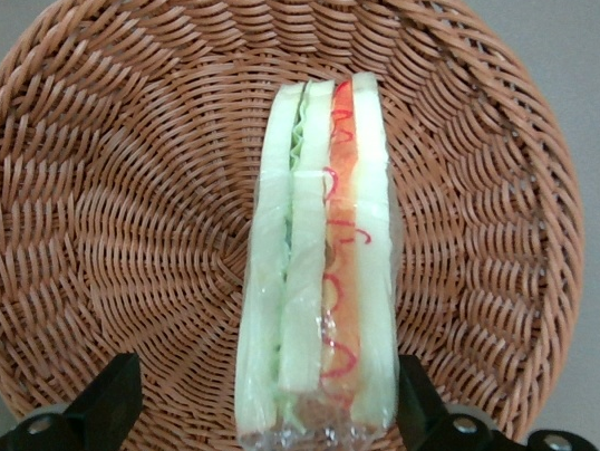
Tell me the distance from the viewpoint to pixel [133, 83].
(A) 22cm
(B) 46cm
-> A
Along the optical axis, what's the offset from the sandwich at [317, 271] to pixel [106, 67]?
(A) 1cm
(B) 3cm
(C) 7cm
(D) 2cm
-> C
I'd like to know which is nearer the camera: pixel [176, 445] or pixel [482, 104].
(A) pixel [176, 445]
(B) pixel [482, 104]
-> B
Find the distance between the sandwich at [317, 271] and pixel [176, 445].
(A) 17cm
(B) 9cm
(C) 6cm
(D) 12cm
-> A
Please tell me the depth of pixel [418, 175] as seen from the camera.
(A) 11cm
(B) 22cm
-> B
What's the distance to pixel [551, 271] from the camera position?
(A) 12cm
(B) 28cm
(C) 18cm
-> C
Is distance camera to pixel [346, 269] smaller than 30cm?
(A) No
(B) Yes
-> B
